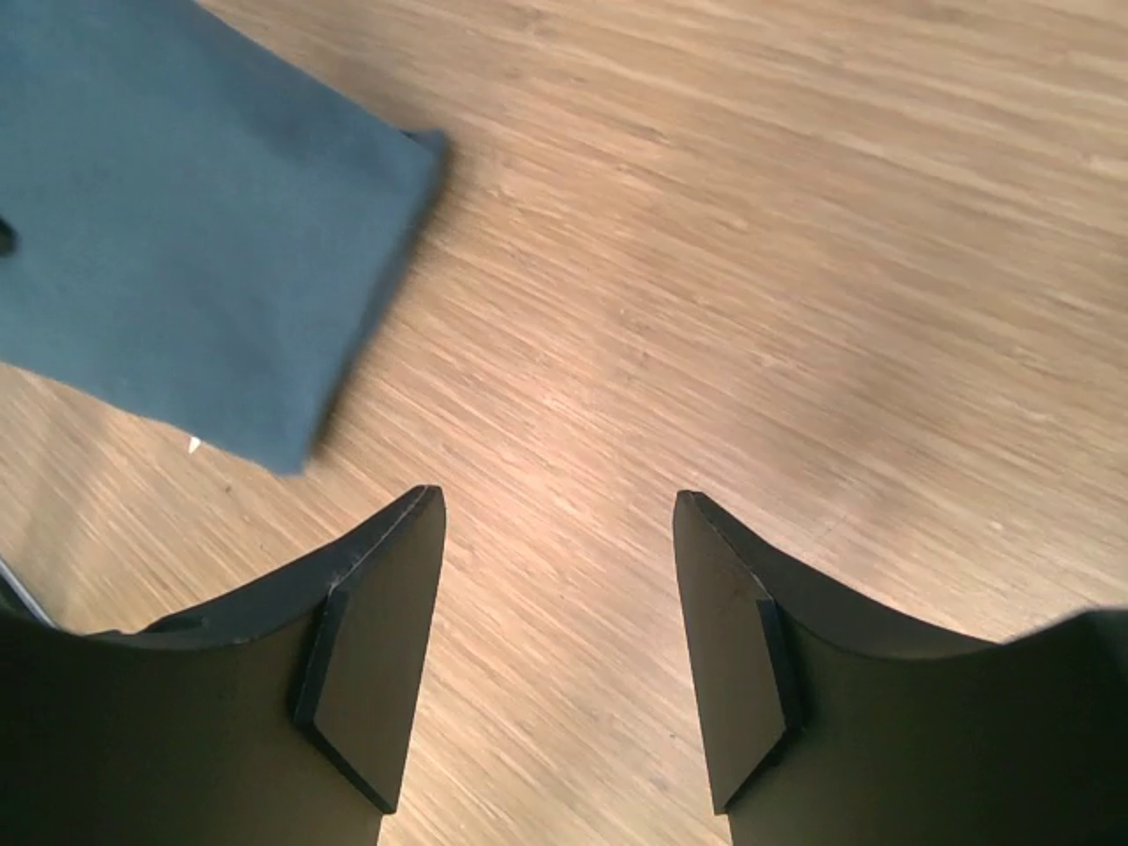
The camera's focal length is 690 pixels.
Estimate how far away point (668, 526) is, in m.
0.31
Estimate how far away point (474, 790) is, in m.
0.36
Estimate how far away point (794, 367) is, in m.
0.28
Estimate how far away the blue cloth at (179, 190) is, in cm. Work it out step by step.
Real size ≈ 19.1 cm
Edges: (96, 396), (242, 37)
Apparent size = √((242 - 96)² + (396 - 37)²) = 388 px
Depth = focal length × real size / apparent size = 690 × 19.1 / 388 = 34.0 cm
